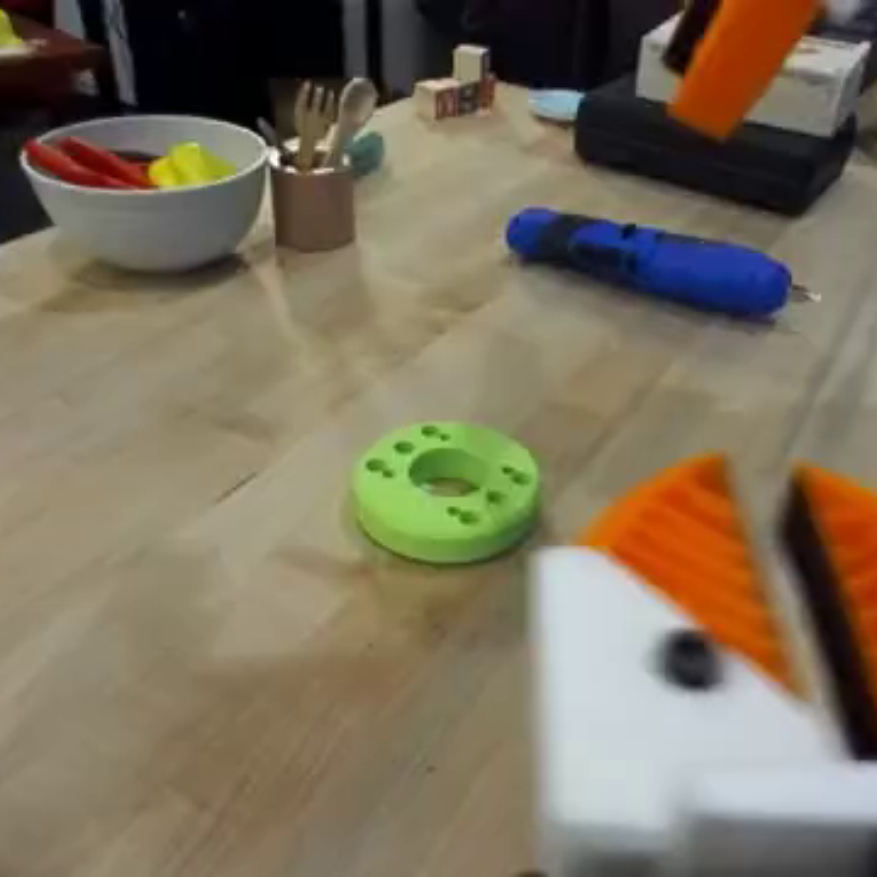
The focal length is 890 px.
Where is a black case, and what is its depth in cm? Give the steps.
Location: (768, 169)
Opposite edges: (579, 120), (842, 170)
Size in pixels = sqrt((842 - 579)^2 + (170 - 120)^2) = 268 px
Physical size: about 24.7 cm
Distance from the camera = focal length * physical size / size in pixels = 890 * 24.7 / 268 = 82.0 cm
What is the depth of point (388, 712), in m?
0.335
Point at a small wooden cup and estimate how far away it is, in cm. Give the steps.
Location: (313, 193)
Opposite edges: (310, 171), (315, 249)
Size in pixels = sqrt((315 - 310)^2 + (249 - 171)^2) = 78 px
Physical size: about 5.5 cm
Distance from the camera = focal length * physical size / size in pixels = 890 * 5.5 / 78 = 62.8 cm
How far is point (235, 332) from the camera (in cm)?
54.7
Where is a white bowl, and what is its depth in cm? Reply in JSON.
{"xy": [154, 230], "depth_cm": 55.2}
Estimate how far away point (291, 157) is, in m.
0.632
